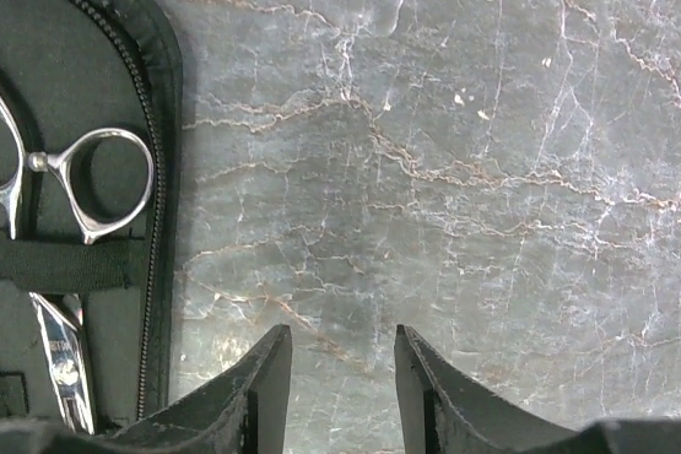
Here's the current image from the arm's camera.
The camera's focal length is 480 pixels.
A stop to keep the zip at pixel column 153, row 131 from being shoved away by the gripper should go on which side of the zip at pixel column 153, row 131, left or right, in the camera's view?
left

Would a rule saying the gripper must be to the left of the zip at pixel column 153, row 131, in the camera's view, be satisfied?
no

